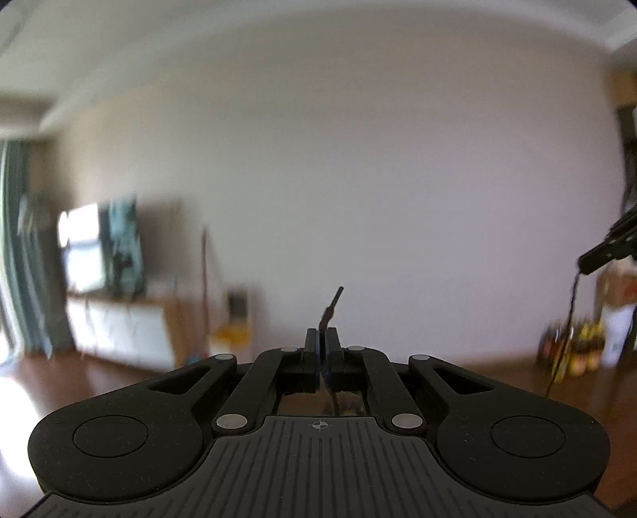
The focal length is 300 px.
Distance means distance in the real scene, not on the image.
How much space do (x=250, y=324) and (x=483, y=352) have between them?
5.375 ft

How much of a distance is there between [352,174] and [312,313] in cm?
91.7

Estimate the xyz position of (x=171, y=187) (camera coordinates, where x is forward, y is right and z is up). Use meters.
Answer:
(1.957, -1.096, 0.565)

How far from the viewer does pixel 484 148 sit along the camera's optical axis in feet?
5.014

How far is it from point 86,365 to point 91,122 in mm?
2325

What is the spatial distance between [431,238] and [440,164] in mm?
456

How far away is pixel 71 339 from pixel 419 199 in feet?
11.447

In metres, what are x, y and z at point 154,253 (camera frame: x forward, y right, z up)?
(2.087, -1.301, 0.090)

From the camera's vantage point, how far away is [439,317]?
1.796 metres

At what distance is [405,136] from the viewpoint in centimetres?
161.4

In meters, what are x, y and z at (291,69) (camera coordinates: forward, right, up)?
(1.635, -0.188, 1.261)

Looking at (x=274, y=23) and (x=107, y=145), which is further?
(x=107, y=145)

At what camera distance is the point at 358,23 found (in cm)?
146.7

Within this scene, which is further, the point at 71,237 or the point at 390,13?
the point at 71,237

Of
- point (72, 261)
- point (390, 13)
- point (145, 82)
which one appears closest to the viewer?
point (390, 13)

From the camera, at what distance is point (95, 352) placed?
207.3cm

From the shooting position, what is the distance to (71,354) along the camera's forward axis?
220.9 cm

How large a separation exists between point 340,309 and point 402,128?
1195 mm

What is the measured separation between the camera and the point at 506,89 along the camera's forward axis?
1.399 metres

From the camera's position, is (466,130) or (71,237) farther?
(71,237)

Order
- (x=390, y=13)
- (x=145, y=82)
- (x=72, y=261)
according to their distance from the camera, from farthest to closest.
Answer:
(x=72, y=261)
(x=145, y=82)
(x=390, y=13)

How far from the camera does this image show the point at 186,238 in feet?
6.585

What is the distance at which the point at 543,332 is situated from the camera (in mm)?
1667
